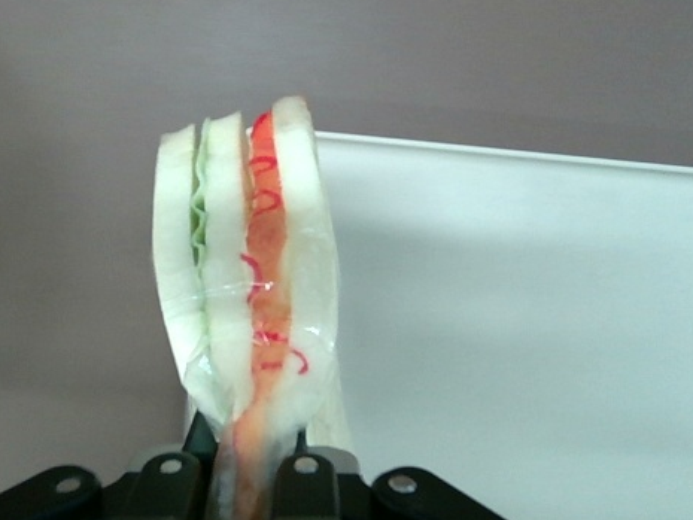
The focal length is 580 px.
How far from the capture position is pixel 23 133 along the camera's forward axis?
0.315 m

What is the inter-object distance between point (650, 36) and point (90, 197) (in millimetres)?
325

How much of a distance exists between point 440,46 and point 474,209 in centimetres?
9.2

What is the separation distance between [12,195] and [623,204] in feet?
1.156

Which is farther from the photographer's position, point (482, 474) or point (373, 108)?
point (482, 474)

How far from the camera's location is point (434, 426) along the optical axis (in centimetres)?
36.4

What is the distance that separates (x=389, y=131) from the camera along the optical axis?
0.326 metres

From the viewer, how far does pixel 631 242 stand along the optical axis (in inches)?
13.53

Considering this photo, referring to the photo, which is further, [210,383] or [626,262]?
[626,262]

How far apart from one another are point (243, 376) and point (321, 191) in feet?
0.161

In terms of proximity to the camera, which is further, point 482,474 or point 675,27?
point 482,474

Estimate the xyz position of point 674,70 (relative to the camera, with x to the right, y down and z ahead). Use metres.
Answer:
(0.178, -0.104, 0.325)

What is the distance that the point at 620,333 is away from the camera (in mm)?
355

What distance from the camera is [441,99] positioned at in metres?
0.323

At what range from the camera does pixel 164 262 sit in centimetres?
13.9

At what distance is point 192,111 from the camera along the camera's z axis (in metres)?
0.318

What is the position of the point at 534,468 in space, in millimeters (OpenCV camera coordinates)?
(115, 129, 372)

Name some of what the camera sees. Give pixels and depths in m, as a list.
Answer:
- sandwich [248, 264]: 0.135 m
